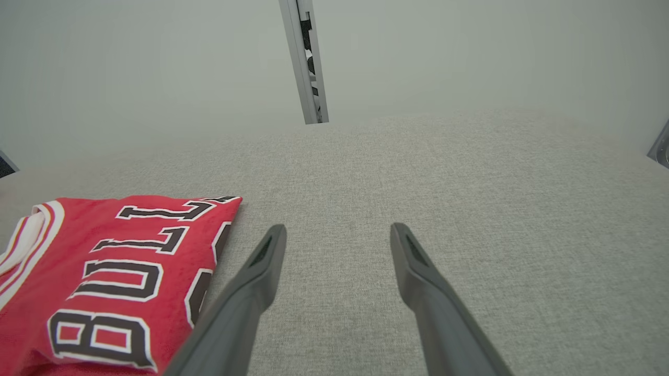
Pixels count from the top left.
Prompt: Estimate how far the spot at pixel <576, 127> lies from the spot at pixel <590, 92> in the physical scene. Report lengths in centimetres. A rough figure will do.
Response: 49

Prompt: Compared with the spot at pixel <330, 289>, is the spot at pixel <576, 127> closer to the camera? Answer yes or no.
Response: No

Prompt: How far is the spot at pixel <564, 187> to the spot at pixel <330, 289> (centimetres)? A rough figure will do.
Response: 22

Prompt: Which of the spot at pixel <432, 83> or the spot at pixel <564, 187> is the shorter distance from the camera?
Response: spot at pixel <564, 187>

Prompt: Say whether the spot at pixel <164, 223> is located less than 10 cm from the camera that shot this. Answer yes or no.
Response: No

